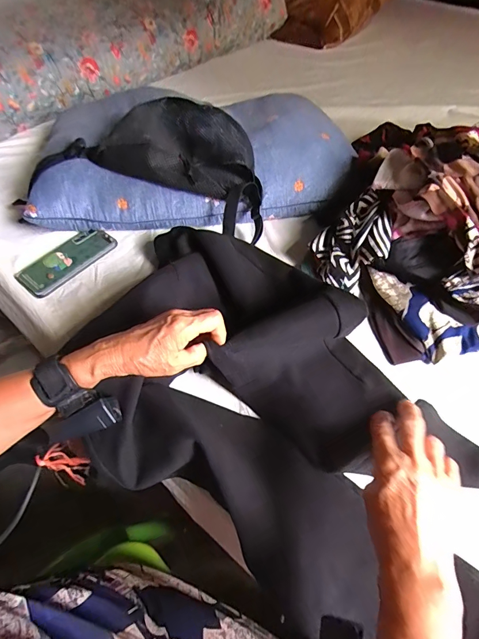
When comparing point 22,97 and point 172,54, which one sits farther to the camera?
point 172,54

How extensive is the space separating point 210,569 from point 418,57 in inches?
55.92

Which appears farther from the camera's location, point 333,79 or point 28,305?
point 333,79

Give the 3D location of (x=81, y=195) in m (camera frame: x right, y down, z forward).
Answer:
(-0.259, -0.203, 0.593)

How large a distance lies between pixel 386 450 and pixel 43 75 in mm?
892

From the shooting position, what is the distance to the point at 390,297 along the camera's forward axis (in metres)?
0.537

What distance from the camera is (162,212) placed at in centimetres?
61.9

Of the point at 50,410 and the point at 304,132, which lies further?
the point at 304,132

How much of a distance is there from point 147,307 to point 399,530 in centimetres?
36.6

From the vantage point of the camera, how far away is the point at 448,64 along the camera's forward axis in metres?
1.090

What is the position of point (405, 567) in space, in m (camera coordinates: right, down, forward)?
(0.125, 0.187, 0.273)

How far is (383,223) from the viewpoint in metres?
0.539

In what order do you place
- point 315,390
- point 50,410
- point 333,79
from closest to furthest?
1. point 50,410
2. point 315,390
3. point 333,79

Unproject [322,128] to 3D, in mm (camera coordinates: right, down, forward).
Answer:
(152, -348, 661)

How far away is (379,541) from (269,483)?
17.5cm

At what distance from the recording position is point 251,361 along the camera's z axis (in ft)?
1.443

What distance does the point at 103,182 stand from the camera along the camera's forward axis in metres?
0.608

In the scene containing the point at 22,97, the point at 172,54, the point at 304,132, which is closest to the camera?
the point at 304,132

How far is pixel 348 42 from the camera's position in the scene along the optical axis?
1.103 meters

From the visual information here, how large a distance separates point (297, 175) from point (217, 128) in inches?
6.20

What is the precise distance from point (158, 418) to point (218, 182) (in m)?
0.406

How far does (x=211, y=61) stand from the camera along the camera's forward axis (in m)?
1.012

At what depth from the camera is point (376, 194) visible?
0.576m
